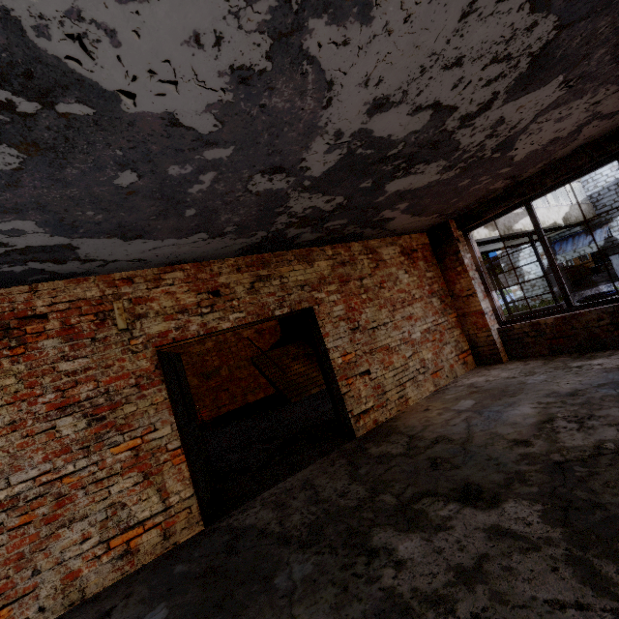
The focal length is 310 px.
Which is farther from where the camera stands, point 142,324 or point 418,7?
point 142,324

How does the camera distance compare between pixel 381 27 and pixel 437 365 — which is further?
pixel 437 365

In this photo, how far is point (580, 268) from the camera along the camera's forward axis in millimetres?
31406

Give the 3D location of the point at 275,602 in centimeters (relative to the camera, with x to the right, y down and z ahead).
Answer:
(-24, 207, 219)

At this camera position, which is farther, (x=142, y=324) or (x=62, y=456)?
(x=142, y=324)

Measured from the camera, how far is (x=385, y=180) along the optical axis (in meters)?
3.70

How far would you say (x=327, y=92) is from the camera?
2068mm

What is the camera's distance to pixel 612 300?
5.00 metres

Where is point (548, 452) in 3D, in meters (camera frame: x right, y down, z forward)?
(2.23, 1.33, 2.88)

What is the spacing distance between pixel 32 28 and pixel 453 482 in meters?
4.05

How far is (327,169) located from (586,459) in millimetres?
3428

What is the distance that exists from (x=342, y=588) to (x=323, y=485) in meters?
1.58

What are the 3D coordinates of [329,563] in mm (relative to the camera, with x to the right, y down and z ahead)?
(153, 1963, 2393)

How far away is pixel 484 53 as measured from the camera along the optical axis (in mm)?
2188

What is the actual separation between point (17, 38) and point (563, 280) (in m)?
7.11

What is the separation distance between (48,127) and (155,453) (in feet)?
10.6

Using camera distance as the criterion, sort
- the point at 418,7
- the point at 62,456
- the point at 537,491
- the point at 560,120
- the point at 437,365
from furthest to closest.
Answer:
the point at 437,365 → the point at 560,120 → the point at 62,456 → the point at 537,491 → the point at 418,7

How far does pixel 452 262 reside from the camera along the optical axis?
22.2 ft

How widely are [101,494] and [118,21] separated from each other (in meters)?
3.92

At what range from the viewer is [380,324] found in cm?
573

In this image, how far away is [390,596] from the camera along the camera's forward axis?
1.94 metres

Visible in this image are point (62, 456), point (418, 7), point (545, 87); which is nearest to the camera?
point (418, 7)

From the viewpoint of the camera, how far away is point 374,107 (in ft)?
7.79
